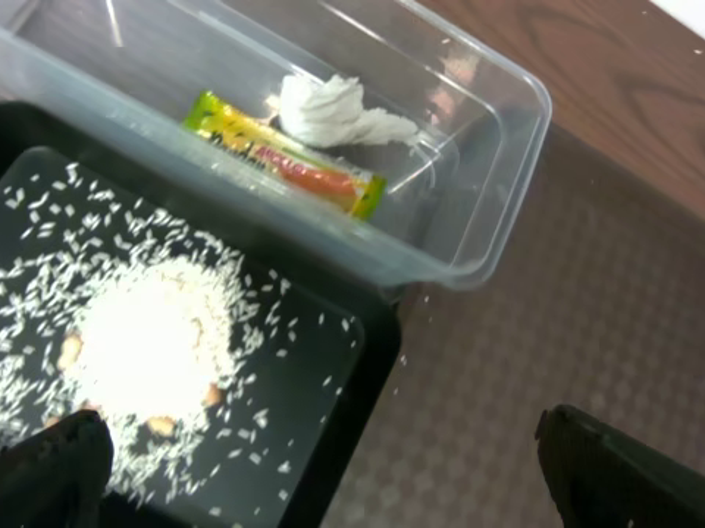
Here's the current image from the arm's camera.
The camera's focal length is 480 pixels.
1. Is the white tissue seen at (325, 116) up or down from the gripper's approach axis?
up
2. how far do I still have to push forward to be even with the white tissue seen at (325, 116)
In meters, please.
0.247
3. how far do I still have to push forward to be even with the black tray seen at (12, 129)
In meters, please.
0.211
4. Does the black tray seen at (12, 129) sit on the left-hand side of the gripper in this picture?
yes
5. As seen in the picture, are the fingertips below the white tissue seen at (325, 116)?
yes
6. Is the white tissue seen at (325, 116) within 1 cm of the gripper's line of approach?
no
